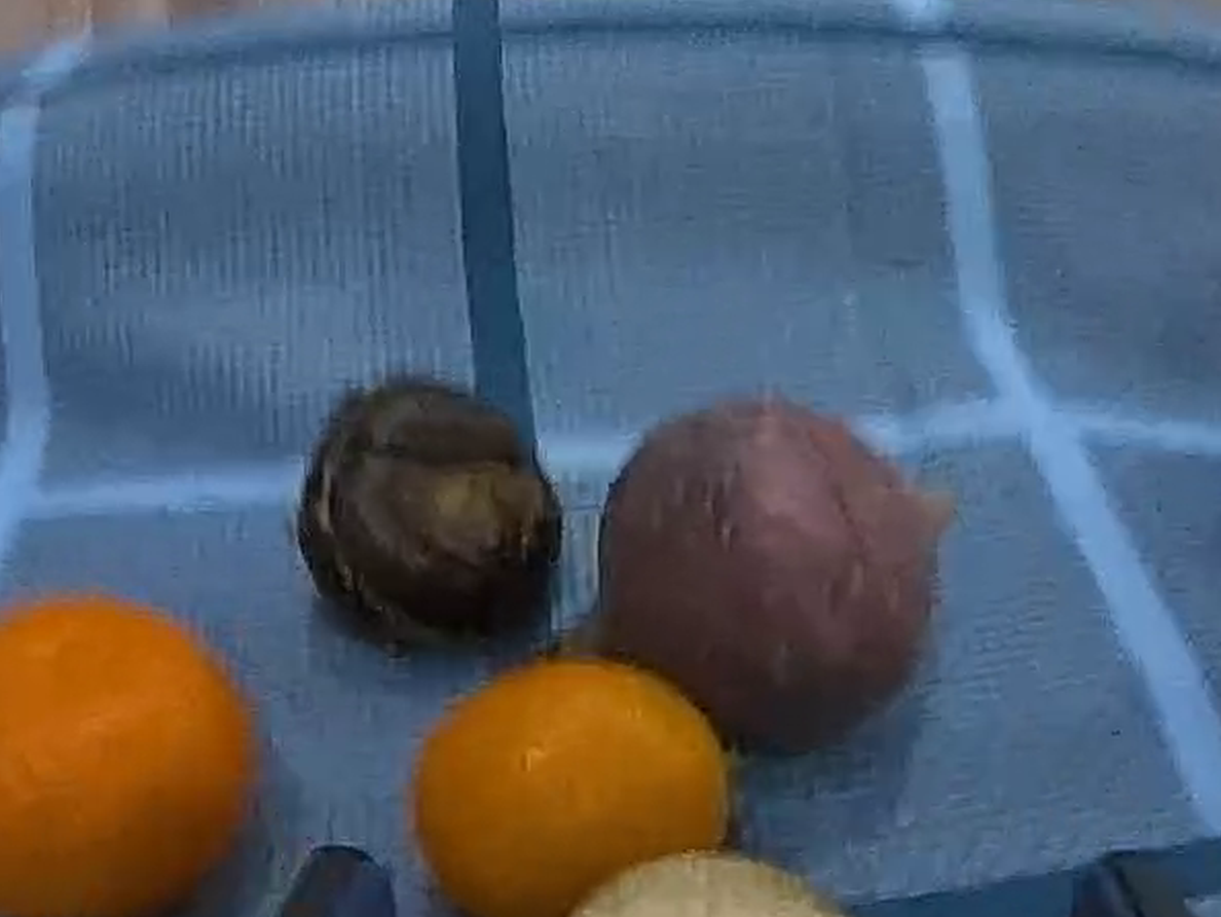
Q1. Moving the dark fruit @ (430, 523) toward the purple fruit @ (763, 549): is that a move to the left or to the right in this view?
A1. Right

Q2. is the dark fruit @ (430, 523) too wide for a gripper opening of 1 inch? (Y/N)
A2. Y

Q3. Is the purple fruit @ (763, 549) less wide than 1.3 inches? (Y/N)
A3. N

